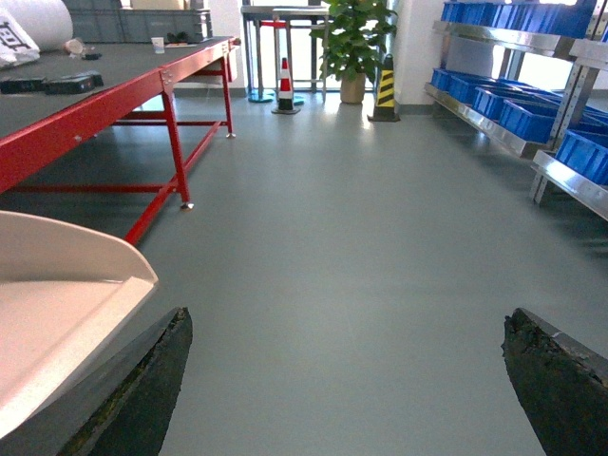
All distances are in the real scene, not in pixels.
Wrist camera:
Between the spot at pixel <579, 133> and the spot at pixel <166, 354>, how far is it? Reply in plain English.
The spot at pixel <166, 354> and the spot at pixel <579, 133> sit about 241.7 centimetres from each other.
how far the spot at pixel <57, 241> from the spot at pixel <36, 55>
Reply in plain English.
The distance of the spot at pixel <57, 241> from the spot at pixel <36, 55> is about 226.0 centimetres.
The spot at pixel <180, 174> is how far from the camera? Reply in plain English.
The spot at pixel <180, 174> is at a depth of 220.1 centimetres.
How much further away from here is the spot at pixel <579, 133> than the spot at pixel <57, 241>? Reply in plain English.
The distance from the camera to the spot at pixel <579, 133> minus the distance to the spot at pixel <57, 241> comes out to 168.8 centimetres.
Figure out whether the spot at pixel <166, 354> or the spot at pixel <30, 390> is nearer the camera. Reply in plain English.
Checking the spot at pixel <30, 390> against the spot at pixel <166, 354>, the one with less depth is the spot at pixel <166, 354>.
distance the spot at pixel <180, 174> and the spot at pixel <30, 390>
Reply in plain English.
The segment joining the spot at pixel <180, 174> and the spot at pixel <30, 390> has a length of 214.5 centimetres.
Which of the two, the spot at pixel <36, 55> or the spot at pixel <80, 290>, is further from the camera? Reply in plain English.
Between the spot at pixel <36, 55> and the spot at pixel <80, 290>, the object deeper in the scene is the spot at pixel <36, 55>.
